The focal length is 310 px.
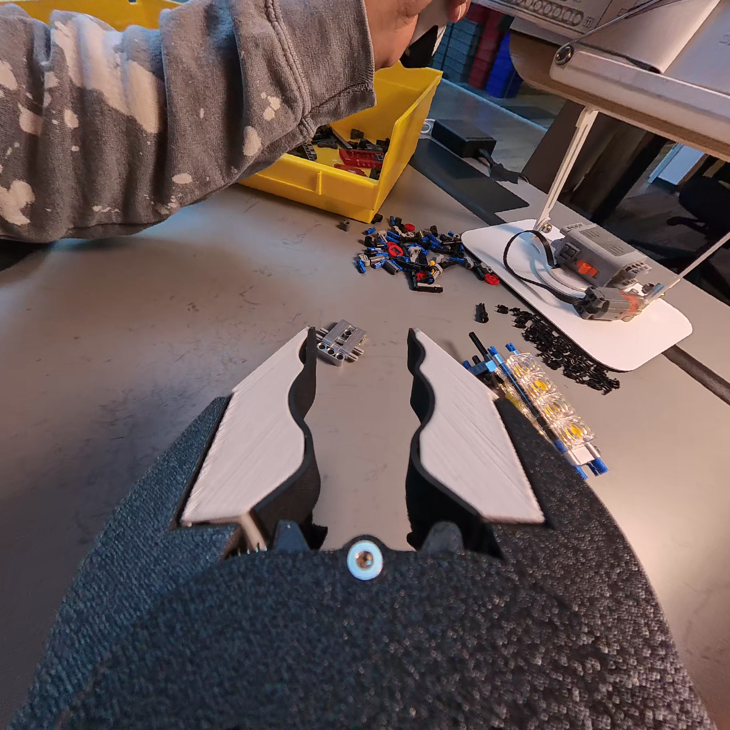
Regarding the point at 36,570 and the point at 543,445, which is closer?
the point at 543,445

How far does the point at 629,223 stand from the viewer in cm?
213.8

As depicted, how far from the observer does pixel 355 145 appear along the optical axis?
18.69 inches

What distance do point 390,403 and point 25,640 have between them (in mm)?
200

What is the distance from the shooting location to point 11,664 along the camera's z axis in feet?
0.393

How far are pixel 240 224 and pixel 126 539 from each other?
0.331 meters

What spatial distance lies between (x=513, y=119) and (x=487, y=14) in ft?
4.871

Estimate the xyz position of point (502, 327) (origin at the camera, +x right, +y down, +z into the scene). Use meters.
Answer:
(0.128, -0.035, 0.283)

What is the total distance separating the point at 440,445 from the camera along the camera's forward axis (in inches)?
3.09

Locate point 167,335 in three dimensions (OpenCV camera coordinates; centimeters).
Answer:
(-14.5, -2.2, 22.4)

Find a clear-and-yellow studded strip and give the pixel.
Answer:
[541, 399]

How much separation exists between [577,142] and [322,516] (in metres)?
0.385

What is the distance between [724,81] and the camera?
0.187m

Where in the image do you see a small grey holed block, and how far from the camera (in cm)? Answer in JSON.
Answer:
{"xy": [341, 341], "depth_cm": 23.6}

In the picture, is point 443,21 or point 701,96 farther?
point 443,21

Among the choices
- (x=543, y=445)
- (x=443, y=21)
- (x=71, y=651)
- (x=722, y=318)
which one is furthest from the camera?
(x=722, y=318)

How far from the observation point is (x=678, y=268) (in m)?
1.539

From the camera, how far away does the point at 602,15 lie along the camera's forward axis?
210 mm

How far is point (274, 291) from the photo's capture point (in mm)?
269
